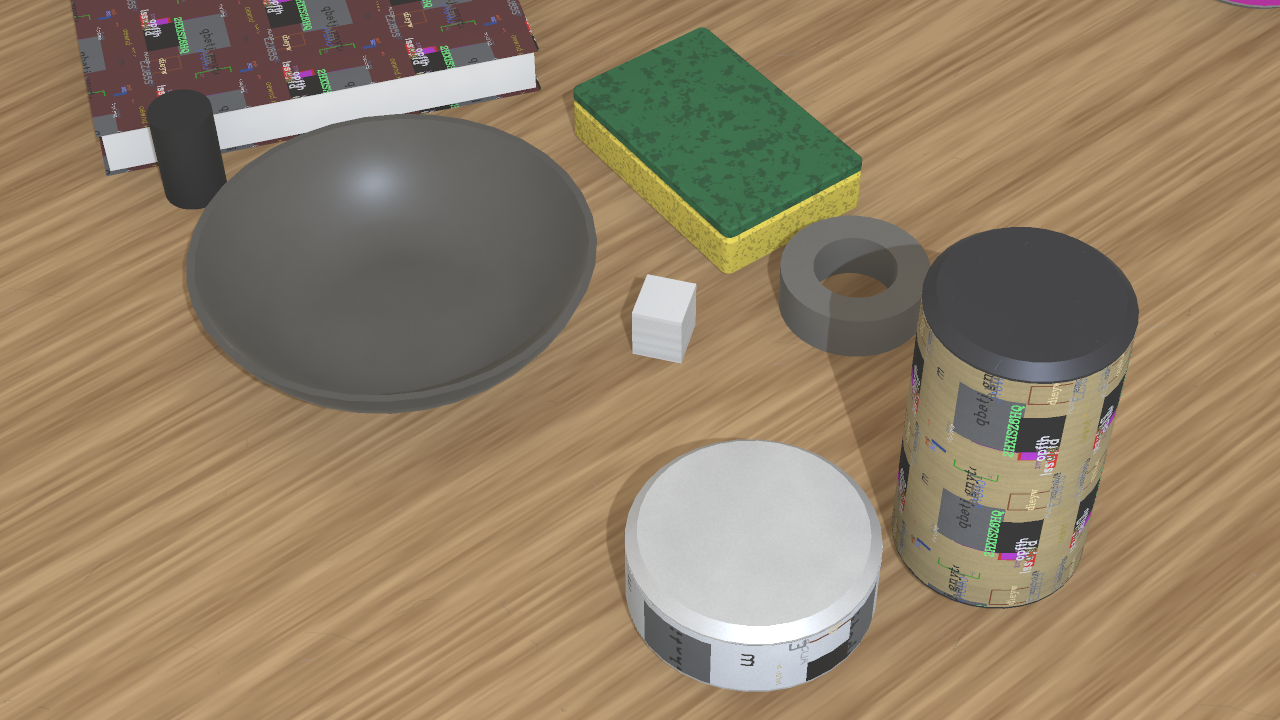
Along the viewing direction, how far away is the sponge at (x=716, y=148) (inches)? No need to be exact. Number only.
33
depth from camera for the can at (x=1010, y=413)
In inches, please. No need to be exact. Number only.
25
What's the distance to the cylinder at (x=186, y=148) from the camera position (inches)? No need to be exact. Number only.
32
Is it the case that the spot at pixel (x=811, y=632) is closer to the camera than the block at (x=664, y=318)? Yes or no?
yes
